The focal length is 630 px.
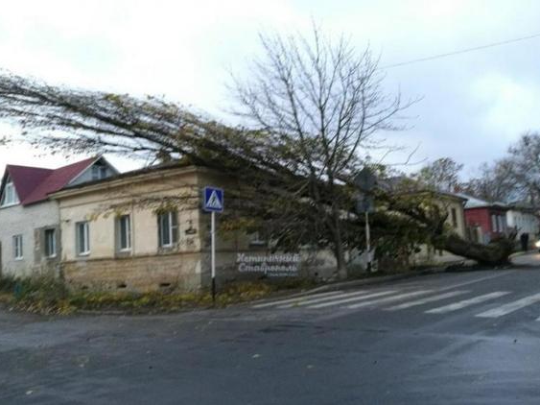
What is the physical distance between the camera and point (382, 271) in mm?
23844

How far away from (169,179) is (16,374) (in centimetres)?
1389

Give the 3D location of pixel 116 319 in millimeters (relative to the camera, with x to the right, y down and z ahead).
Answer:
(-3511, 2667, 14486)

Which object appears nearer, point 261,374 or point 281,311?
point 261,374

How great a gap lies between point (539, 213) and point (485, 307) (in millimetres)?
72885

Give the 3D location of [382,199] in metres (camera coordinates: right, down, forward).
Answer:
(4.17, -0.12, 23.39)

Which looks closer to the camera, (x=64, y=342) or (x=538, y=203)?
(x=64, y=342)

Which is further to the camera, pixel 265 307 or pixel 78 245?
pixel 78 245

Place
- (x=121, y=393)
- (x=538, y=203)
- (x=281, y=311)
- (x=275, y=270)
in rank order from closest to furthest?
(x=121, y=393)
(x=281, y=311)
(x=275, y=270)
(x=538, y=203)

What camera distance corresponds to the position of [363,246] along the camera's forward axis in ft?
78.2

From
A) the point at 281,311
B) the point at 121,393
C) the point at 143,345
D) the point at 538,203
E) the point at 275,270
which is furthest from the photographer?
the point at 538,203

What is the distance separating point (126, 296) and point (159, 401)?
509 inches

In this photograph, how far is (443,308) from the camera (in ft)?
40.0

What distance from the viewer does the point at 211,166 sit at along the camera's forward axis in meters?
20.6

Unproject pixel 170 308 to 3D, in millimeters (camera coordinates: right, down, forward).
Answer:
(-2491, 2647, 15795)

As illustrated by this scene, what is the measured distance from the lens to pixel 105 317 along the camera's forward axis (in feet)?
49.6

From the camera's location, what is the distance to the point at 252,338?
9863mm

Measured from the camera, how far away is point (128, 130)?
754 inches

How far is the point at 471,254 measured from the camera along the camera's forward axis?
2611 cm

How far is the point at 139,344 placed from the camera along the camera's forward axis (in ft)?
33.0

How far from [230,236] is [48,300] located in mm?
6045

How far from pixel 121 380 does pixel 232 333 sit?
3418 mm

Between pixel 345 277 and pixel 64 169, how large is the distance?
18606mm
